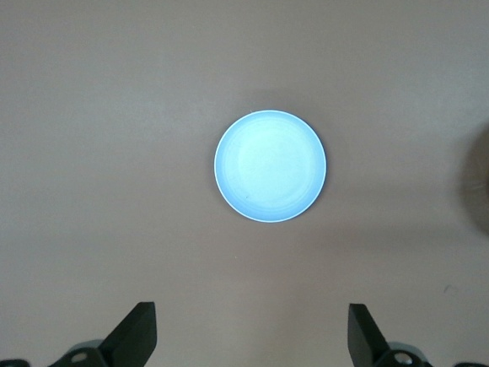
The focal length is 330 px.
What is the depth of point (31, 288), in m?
0.665
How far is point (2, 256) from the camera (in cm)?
65.5
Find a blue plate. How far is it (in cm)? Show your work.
Location: (271, 159)
Edges: (270, 110), (270, 222)
Span in pixels = 222 − 110 = 112 px
True span ≈ 19.9 cm
Depth = focal length × true span / span in pixels = 330 × 19.9 / 112 = 58.6 cm
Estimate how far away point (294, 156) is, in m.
0.594
